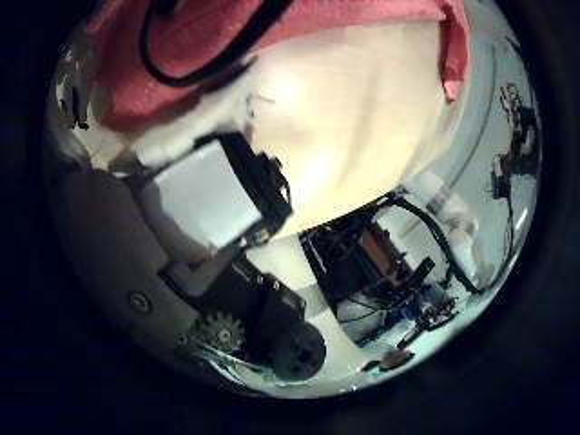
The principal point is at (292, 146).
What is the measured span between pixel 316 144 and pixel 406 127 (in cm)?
13.0

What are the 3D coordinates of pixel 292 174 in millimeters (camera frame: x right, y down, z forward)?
(0, 22, 105)

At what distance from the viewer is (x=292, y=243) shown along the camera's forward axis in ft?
0.612

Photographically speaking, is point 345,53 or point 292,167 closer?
point 345,53

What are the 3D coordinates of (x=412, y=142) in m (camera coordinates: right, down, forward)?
(0.180, -0.007, 0.163)

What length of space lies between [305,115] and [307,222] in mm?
143

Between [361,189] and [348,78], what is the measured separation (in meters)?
0.149

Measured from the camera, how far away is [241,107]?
0.066 meters

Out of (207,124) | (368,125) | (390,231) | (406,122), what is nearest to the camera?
(207,124)

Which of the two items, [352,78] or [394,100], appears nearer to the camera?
[352,78]

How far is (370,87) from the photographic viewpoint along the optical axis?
0.283ft

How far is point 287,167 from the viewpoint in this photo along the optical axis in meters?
0.098

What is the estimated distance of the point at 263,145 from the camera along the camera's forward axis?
3.23 inches

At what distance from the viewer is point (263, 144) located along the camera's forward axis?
0.081m

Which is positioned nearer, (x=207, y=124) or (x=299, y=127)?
(x=207, y=124)

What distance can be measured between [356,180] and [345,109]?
95mm

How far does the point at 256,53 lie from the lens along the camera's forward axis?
0.054 metres

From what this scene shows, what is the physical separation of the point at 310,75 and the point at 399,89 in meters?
0.093

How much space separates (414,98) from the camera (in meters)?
0.113

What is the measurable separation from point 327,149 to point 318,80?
0.170 feet

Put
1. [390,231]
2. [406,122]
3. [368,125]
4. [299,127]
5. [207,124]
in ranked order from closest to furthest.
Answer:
[207,124], [299,127], [368,125], [406,122], [390,231]

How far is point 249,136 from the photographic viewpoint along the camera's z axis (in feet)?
0.248

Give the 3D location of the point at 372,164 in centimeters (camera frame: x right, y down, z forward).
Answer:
(9.2, 2.0, 14.3)
